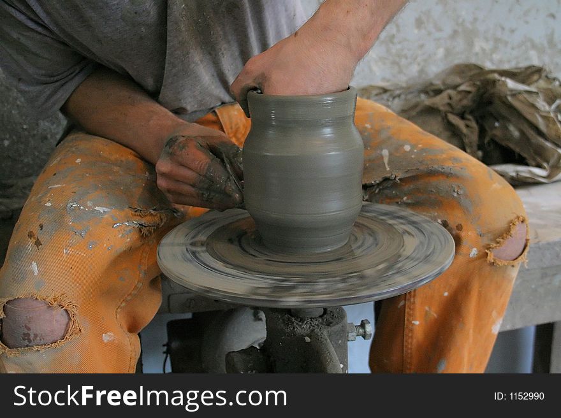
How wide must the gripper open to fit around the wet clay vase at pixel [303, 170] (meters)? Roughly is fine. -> 0.15m
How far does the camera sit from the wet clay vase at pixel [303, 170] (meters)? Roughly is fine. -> 1.14m
